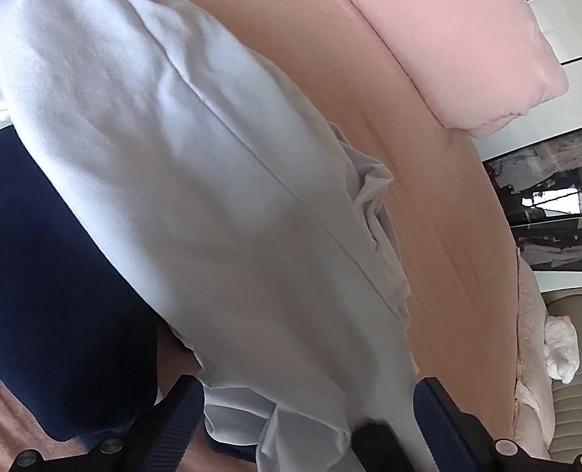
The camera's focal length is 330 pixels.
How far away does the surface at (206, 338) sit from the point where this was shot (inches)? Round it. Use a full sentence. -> Relative to the camera, the surface at (206, 338) sits at a depth of 4 inches.
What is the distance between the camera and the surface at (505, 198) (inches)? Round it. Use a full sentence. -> The surface at (505, 198) is at a depth of 65 inches.
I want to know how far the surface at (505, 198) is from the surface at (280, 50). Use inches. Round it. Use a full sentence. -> The distance of the surface at (505, 198) from the surface at (280, 50) is about 73 inches.
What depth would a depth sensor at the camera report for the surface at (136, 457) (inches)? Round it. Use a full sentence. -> The image puts the surface at (136, 457) at a depth of 2 inches.
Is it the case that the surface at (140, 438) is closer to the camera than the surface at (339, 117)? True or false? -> True.
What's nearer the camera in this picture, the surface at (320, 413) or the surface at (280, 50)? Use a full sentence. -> When the surface at (320, 413) and the surface at (280, 50) are compared by distance to the camera, the closer is the surface at (320, 413).
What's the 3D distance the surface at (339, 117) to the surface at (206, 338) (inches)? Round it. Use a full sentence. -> Taking depth into account, the surface at (339, 117) and the surface at (206, 338) are 11 inches apart.
